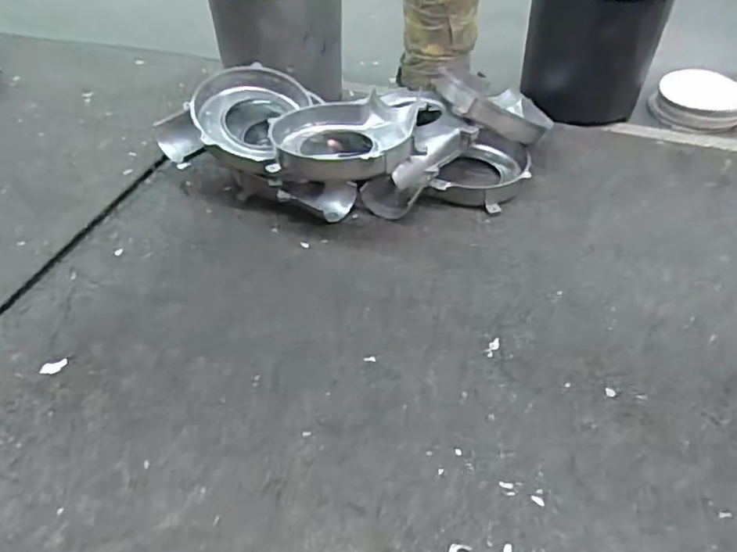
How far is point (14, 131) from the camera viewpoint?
33.66 inches

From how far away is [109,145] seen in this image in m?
0.812

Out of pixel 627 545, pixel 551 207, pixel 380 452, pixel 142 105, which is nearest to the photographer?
pixel 627 545

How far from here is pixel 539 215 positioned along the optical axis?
0.692 metres

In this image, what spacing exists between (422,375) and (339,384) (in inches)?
2.79

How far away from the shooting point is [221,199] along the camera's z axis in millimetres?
714

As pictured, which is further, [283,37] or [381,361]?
[283,37]

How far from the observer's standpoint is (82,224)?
684 mm

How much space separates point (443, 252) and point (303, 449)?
26.3 cm

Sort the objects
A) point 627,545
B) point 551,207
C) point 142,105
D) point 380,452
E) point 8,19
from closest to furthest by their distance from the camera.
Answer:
point 627,545
point 380,452
point 551,207
point 142,105
point 8,19

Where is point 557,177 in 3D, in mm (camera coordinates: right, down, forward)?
(229, -119, 743)

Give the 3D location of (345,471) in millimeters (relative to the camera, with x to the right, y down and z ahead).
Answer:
(-17, 146, 457)

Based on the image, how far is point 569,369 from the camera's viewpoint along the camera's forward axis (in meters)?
0.526

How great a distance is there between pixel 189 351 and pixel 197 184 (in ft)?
0.868

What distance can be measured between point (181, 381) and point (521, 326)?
30.5 centimetres

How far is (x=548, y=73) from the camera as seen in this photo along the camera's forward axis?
824 mm

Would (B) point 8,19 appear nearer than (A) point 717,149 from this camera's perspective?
No

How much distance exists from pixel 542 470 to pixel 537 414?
0.050m

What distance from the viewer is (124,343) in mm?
553

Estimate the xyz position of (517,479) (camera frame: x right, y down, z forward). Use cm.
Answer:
(10.9, 15.0, 45.0)

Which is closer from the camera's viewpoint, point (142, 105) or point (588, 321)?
point (588, 321)

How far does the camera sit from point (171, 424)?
0.488 meters

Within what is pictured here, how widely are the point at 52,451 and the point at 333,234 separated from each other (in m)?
0.334
